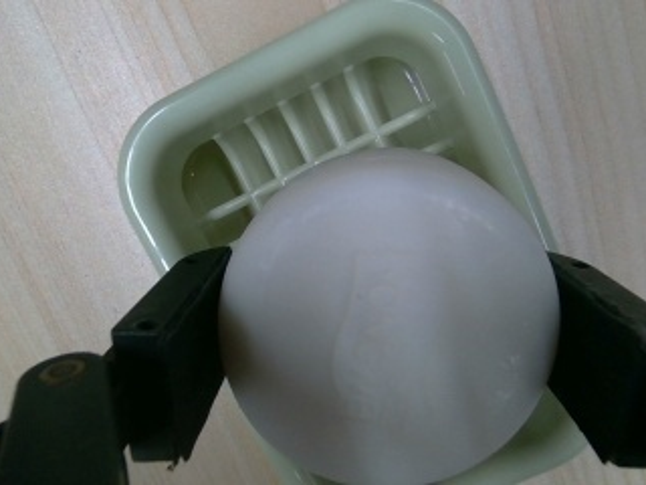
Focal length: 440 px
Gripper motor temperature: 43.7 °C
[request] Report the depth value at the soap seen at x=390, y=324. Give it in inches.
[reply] 2.8in
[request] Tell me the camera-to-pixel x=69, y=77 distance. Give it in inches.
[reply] 4.8in
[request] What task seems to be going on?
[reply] Gripping a pale round object over a green dish
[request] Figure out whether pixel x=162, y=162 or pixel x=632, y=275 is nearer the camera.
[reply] pixel x=162, y=162
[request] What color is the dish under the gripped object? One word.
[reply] Green
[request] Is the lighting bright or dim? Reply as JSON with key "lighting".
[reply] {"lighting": "dim"}
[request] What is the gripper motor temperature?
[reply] 43.7 °C
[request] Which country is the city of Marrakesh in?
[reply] Morocco
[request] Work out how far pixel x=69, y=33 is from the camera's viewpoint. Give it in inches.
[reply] 4.7in
